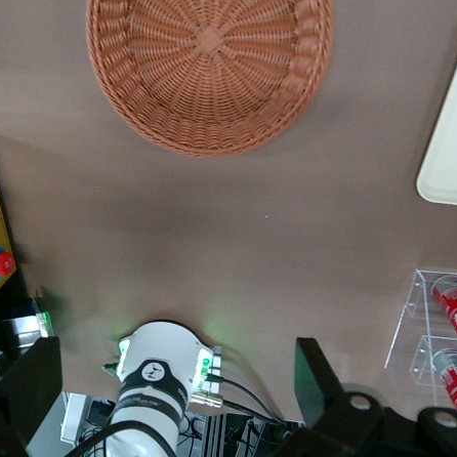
1. Compute the x-y correction (tool frame, no approach) needed to point the gripper at the basket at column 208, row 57. Measure in centimetres. Use a full sentence.
Pointing the fingers straight at the basket calls for a shift of 1.1 centimetres right and 19.8 centimetres up.
